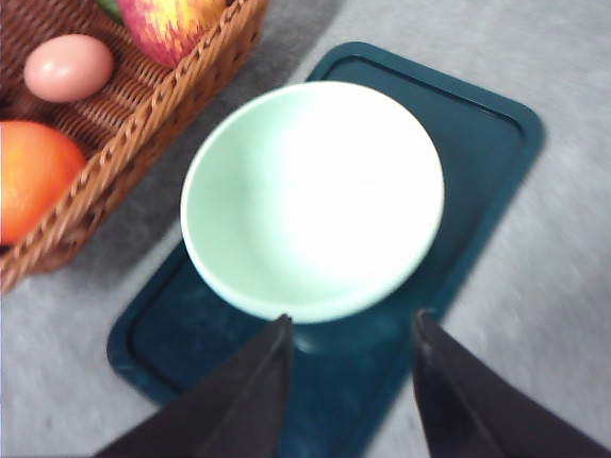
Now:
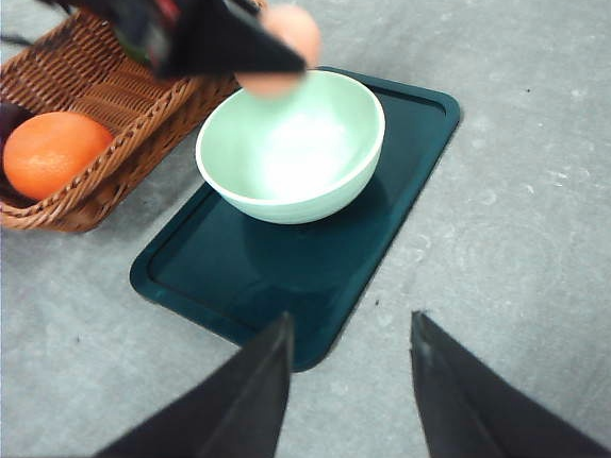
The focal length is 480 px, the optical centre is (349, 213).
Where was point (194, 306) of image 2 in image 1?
hidden
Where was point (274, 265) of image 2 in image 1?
hidden
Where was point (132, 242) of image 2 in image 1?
[112, 292]
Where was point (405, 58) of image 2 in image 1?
[472, 34]
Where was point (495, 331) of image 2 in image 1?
out of view
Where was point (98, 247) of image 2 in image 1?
[72, 294]
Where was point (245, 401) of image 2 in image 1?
on the gripper
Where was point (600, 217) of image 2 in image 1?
out of view
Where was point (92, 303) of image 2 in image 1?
[64, 375]
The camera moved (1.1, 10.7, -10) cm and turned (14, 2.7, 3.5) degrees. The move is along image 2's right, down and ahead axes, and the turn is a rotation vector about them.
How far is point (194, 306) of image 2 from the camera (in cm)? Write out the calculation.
In image 1: hidden, so can't triangulate
Depth by eye: about 32.4 cm
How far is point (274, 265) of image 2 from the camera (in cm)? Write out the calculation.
In image 1: hidden, so can't triangulate
Depth by eye: about 34.0 cm
